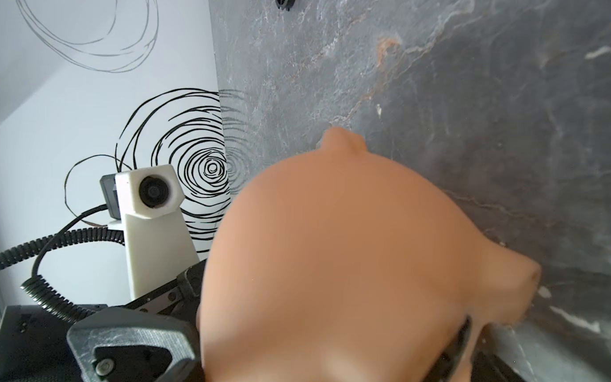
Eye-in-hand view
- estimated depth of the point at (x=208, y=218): 0.668 meters.
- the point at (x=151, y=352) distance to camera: 0.171 meters.
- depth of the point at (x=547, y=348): 0.093 meters.
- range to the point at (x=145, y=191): 0.211 meters.
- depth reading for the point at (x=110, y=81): 0.575 meters.
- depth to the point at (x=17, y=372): 0.209 meters.
